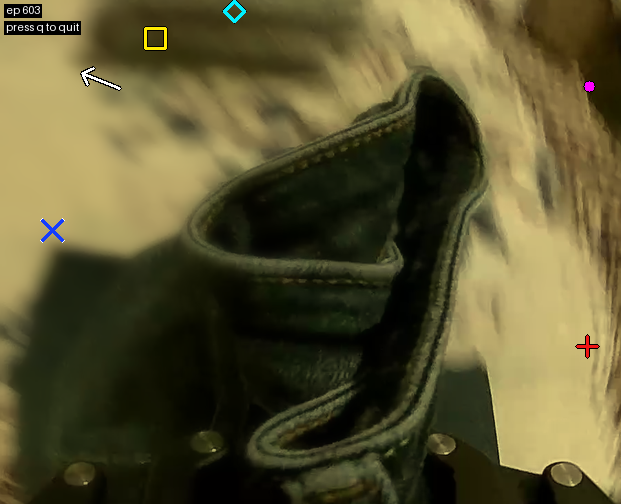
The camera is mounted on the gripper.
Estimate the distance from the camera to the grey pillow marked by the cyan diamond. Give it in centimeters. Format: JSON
{"value_cm": 35.7}
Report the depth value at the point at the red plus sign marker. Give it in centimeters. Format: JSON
{"value_cm": 32.8}
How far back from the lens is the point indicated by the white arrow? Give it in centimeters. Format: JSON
{"value_cm": 38.0}
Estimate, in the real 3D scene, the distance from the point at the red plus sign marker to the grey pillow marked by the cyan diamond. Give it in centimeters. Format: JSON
{"value_cm": 46.4}
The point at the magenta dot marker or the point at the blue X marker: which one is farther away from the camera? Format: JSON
{"value": "point at the magenta dot marker"}
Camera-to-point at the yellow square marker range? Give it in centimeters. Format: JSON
{"value_cm": 35.9}
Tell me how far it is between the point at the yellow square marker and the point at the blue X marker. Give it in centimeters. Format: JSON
{"value_cm": 21.2}
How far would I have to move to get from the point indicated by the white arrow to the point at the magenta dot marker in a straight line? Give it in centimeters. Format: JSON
{"value_cm": 215.4}
